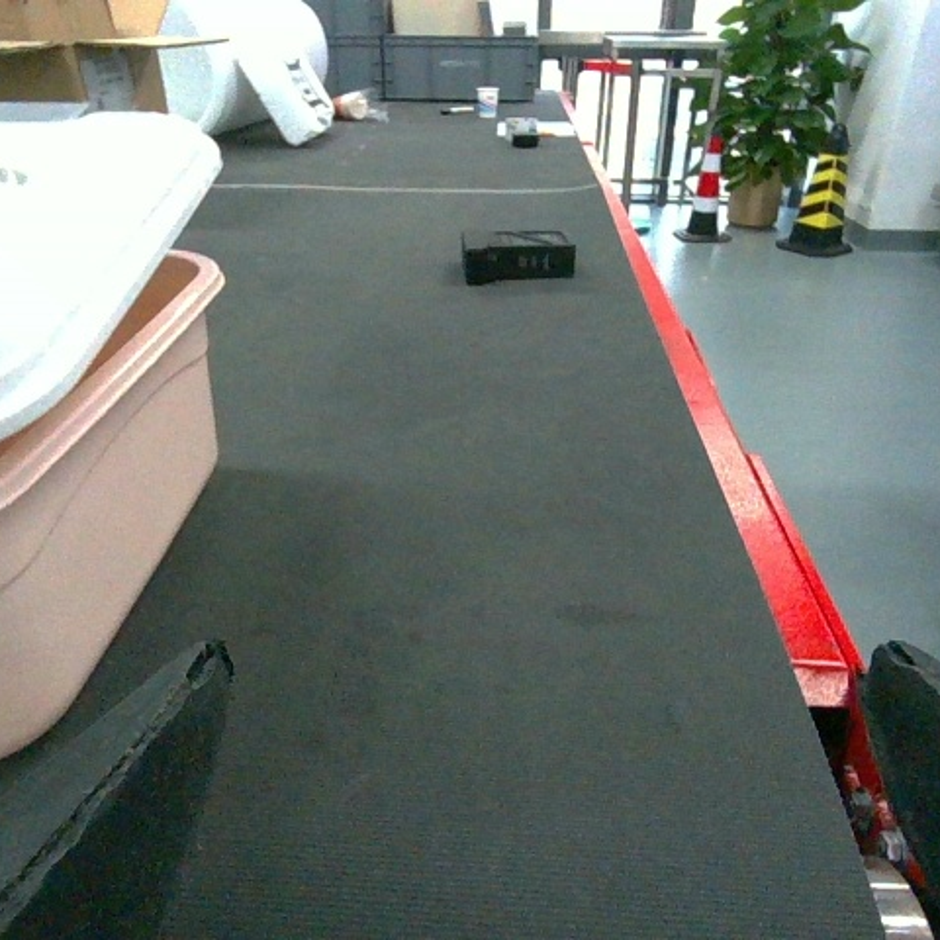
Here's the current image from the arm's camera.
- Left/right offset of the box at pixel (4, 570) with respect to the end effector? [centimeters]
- My estimate is 18.4 centimeters left.
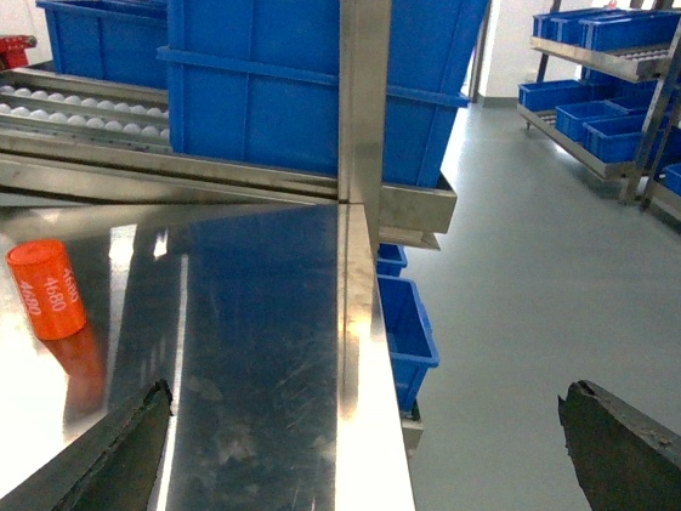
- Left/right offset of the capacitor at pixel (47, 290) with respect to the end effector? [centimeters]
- My estimate is 24.9 centimeters left.
